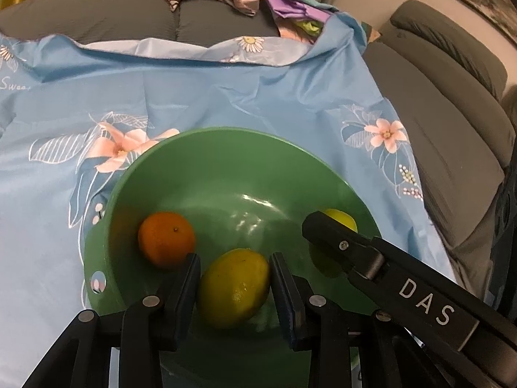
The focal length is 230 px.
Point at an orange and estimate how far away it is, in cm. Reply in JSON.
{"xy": [166, 238], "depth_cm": 15.2}
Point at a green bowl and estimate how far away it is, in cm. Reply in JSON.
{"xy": [180, 154], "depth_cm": 17.4}
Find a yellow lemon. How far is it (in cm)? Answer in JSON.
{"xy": [234, 287], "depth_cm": 9.7}
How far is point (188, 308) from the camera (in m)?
0.08
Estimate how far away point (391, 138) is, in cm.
43.4
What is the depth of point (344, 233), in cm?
10.3
